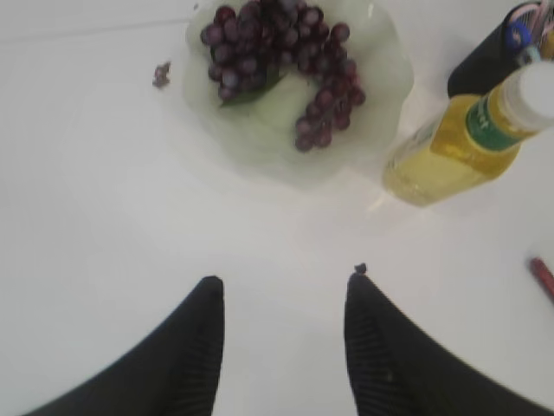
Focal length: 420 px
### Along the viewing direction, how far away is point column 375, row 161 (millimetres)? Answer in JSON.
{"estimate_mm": 444}

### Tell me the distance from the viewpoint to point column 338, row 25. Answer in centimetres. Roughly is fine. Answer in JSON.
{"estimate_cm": 43}

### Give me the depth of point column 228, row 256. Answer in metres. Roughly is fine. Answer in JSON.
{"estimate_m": 0.41}

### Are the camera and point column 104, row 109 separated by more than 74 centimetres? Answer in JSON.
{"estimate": false}

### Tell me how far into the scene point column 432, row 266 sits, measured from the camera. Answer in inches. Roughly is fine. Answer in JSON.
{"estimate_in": 17}

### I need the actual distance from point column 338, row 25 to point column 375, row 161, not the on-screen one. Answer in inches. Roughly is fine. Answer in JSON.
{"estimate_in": 6}

